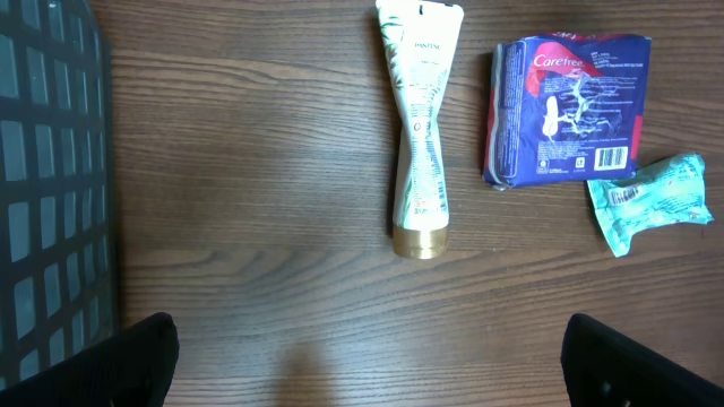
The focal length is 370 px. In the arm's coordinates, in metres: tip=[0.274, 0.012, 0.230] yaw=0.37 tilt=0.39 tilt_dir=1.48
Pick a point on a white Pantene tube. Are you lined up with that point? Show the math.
White Pantene tube: pixel (419, 23)
Where the gripper would land: (314, 212)
Error right in the image ≈ 0.080 m
Error up in the image ≈ 0.153 m
Image right, in the arm's axes = (cos(yaw), sin(yaw)) = (cos(0.37), sin(0.37)) = (0.932, 0.362)
Image up, in the arm's axes = (-sin(yaw), cos(yaw)) = (-0.362, 0.932)
Move = error right · image right + error up · image up = 0.080 · (0.932, 0.362) + 0.153 · (-0.362, 0.932) = (0.019, 0.172) m
Target = tip + move = (0.274, 0.012) + (0.019, 0.172) = (0.293, 0.184) m
Length of the move = √(0.019² + 0.172²) = 0.173 m
Lined up (within 0.02 m)? 0.173 ≥ 0.02, so no
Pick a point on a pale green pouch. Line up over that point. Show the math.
Pale green pouch: pixel (654, 199)
Where the gripper would land: (314, 212)
Error right in the image ≈ 0.329 m
Error up in the image ≈ 0.012 m
Image right, in the arm's axes = (cos(yaw), sin(yaw)) = (cos(0.37), sin(0.37)) = (0.932, 0.362)
Image up, in the arm's axes = (-sin(yaw), cos(yaw)) = (-0.362, 0.932)
Move = error right · image right + error up · image up = 0.329 · (0.932, 0.362) + 0.012 · (-0.362, 0.932) = (0.302, 0.130) m
Target = tip + move = (0.274, 0.012) + (0.302, 0.130) = (0.576, 0.142) m
Length of the move = √(0.302² + 0.130²) = 0.329 m
Lined up before moving (within 0.02 m)? 0.329 ≥ 0.02, so no
